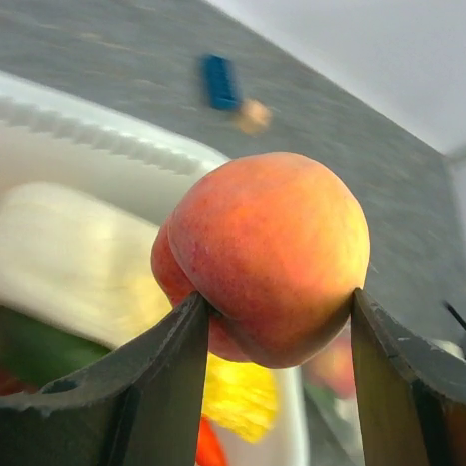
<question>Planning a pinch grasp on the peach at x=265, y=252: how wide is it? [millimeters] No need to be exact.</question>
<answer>56 mm</answer>
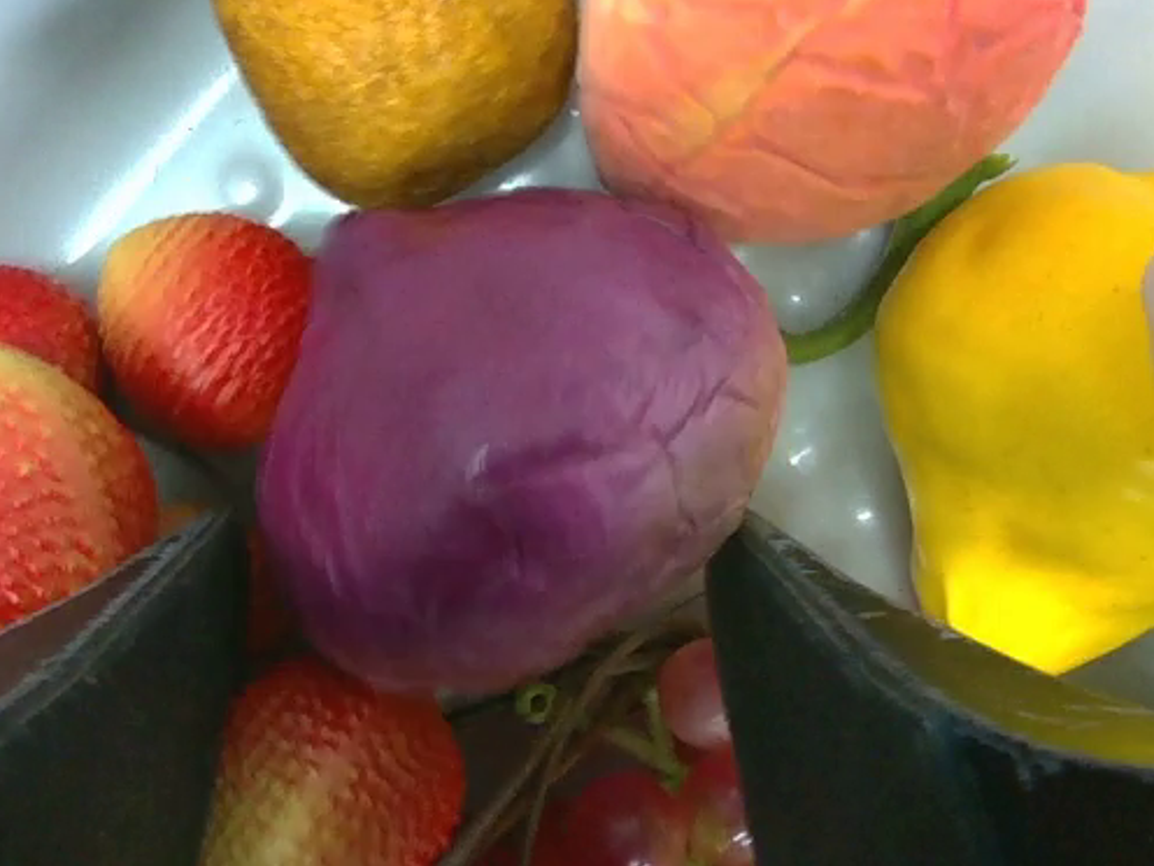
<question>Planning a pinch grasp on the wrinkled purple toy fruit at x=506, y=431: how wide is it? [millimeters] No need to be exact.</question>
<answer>60 mm</answer>
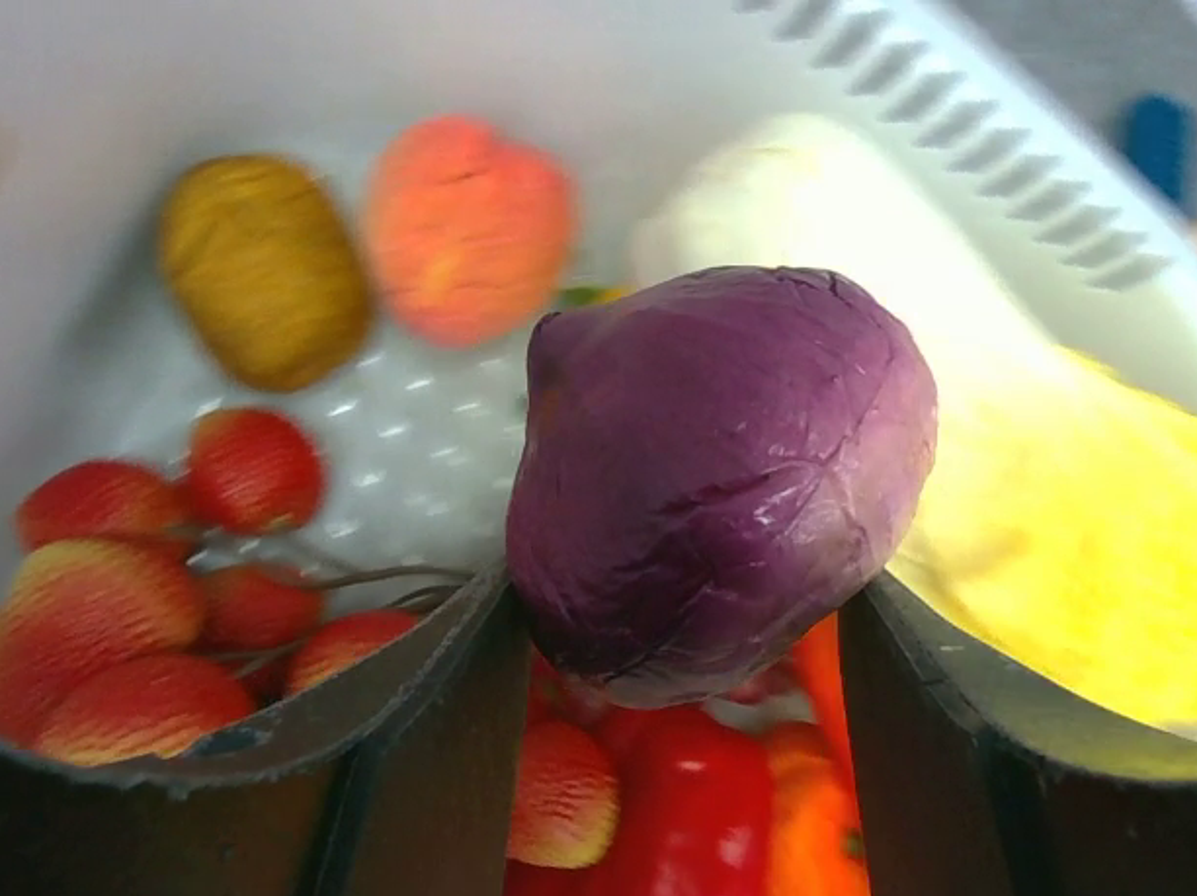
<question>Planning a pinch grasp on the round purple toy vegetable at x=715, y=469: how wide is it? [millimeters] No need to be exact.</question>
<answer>58 mm</answer>
